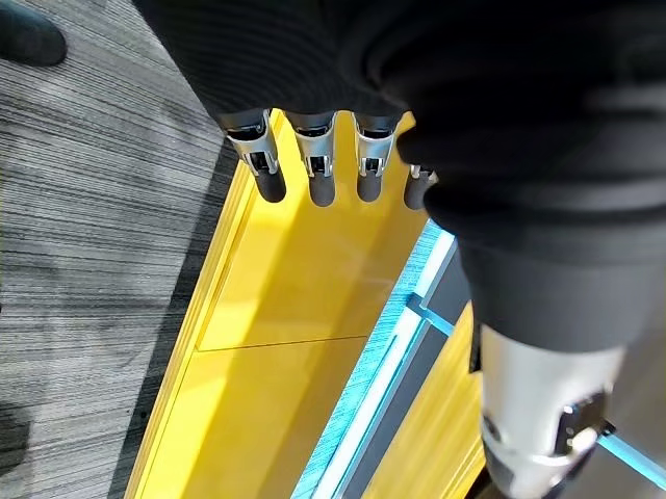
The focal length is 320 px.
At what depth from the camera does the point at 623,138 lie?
43 millimetres

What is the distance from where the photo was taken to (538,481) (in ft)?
0.277

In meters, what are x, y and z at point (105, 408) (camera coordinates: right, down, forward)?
(-0.540, 0.321, 0.752)

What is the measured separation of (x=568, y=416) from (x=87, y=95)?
0.706 m

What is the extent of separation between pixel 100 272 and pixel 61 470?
498 millimetres

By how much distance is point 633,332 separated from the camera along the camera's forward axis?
0.059 meters

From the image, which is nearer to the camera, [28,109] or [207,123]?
[28,109]

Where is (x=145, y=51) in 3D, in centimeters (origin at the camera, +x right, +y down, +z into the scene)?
(-32.5, -36.3, 54.3)

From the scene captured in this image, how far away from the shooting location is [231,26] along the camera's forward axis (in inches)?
2.51

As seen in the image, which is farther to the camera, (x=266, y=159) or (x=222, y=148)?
(x=222, y=148)

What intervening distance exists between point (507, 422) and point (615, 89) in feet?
0.235

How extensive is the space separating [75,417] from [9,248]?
0.405 metres

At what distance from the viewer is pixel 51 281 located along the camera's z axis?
1.928 ft

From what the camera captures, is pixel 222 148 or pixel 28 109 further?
pixel 222 148

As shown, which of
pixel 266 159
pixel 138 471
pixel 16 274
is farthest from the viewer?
pixel 138 471

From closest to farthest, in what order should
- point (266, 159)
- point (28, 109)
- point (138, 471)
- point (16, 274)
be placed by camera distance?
point (266, 159) → point (28, 109) → point (16, 274) → point (138, 471)

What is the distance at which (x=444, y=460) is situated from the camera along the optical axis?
219 millimetres

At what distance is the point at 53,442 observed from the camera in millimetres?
703

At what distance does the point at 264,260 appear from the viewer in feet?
1.858

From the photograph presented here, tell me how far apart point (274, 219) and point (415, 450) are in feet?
1.340

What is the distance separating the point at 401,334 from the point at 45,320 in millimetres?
1110

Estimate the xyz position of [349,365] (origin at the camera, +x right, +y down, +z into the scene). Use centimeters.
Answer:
(2.6, 27.5, 92.2)

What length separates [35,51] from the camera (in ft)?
1.454
